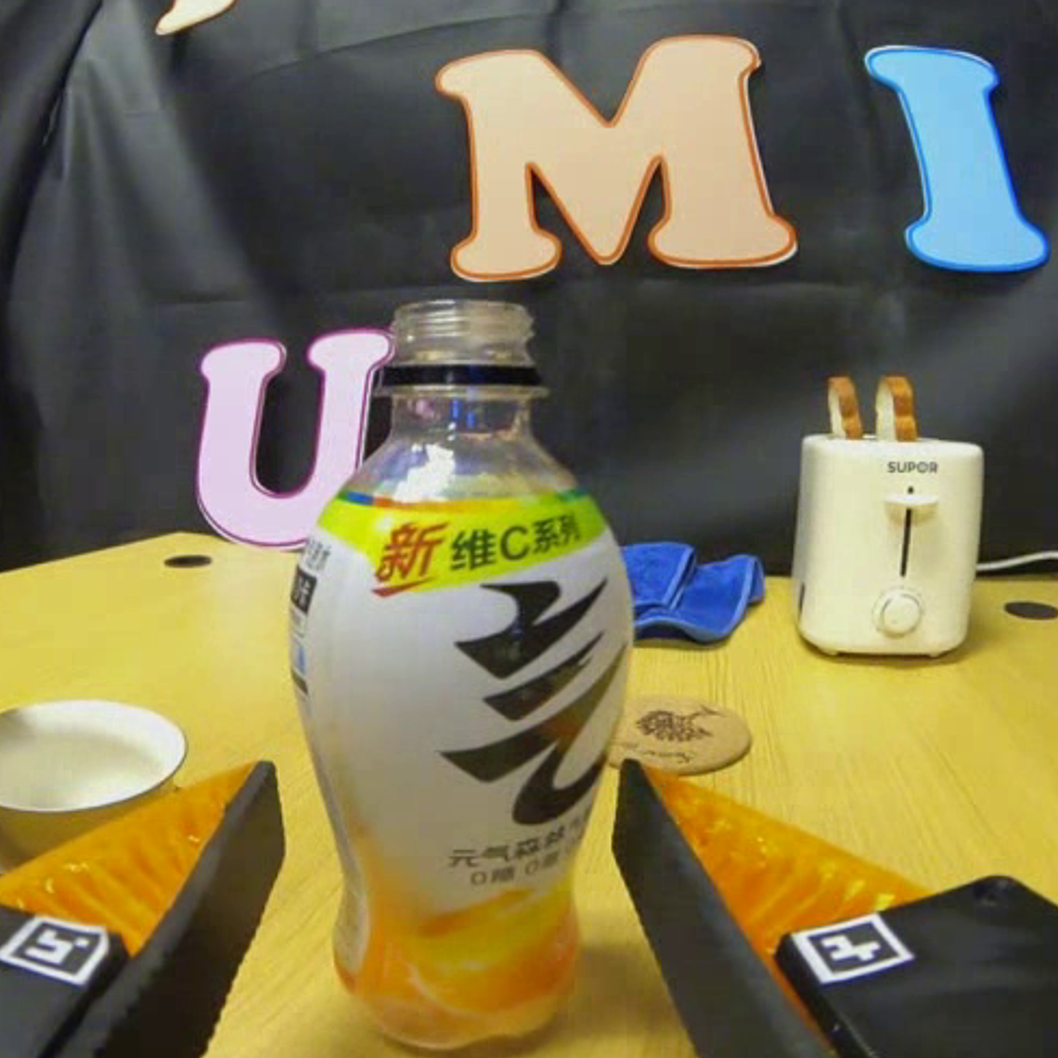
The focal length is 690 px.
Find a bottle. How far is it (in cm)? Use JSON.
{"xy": [465, 697], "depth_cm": 10.5}
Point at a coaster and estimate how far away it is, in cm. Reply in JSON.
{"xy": [681, 738], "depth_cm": 33.2}
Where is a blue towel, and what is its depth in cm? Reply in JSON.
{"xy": [692, 584], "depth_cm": 60.4}
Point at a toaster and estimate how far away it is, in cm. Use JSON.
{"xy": [889, 540], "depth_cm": 40.0}
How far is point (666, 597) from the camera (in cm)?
55.9
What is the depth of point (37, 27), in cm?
82.8
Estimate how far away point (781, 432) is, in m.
0.661
